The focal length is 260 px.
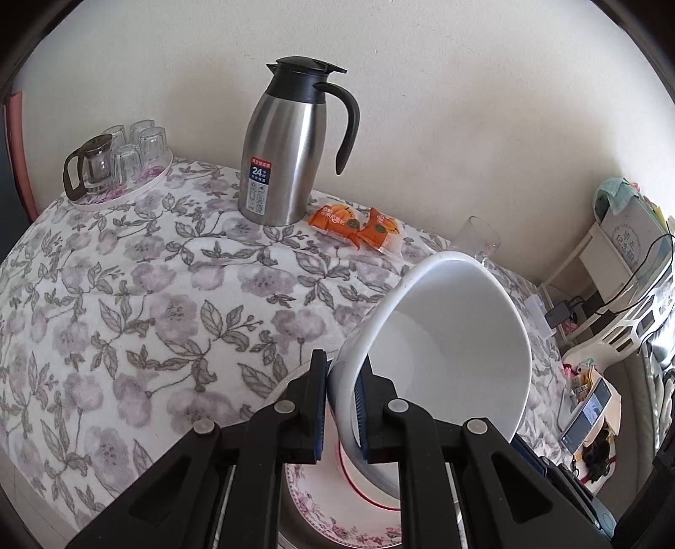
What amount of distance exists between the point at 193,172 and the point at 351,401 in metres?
0.565

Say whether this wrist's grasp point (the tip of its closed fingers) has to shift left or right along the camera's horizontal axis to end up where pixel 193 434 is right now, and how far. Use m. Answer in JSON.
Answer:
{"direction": "left", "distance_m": 0.042}

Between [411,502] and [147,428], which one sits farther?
[147,428]

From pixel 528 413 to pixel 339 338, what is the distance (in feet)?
1.210

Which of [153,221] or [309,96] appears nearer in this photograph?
[309,96]

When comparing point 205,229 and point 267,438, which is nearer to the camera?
point 267,438

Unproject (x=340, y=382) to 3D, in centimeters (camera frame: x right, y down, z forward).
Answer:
(0.1, 3.1, 8.2)

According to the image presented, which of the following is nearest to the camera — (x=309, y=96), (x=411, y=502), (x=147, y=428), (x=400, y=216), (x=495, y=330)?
(x=411, y=502)

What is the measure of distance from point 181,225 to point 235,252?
12.0 centimetres

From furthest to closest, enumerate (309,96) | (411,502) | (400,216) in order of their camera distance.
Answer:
1. (400,216)
2. (309,96)
3. (411,502)

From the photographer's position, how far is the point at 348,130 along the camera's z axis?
0.302 meters

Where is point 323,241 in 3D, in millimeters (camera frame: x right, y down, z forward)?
(-22, -81, 427)

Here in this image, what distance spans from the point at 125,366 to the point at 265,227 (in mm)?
300

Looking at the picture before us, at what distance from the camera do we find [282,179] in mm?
354

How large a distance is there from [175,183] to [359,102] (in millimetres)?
395

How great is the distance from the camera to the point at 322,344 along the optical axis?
0.313 m

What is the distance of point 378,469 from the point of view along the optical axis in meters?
0.076

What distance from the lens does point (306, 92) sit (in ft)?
0.881

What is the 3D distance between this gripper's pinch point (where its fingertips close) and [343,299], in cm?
23.6

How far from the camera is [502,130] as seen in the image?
374 mm

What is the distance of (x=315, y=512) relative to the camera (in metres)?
0.159

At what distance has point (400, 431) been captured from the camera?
6.8cm

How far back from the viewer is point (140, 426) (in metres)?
0.185

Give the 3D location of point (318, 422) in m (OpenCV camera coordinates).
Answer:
(-0.005, 0.040, 0.071)

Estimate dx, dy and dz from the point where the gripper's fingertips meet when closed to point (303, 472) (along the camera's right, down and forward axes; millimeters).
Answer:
(-29, 125, 54)

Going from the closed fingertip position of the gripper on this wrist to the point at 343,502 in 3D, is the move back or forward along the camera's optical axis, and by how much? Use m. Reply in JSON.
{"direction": "forward", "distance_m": 0.046}

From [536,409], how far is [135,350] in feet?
2.078
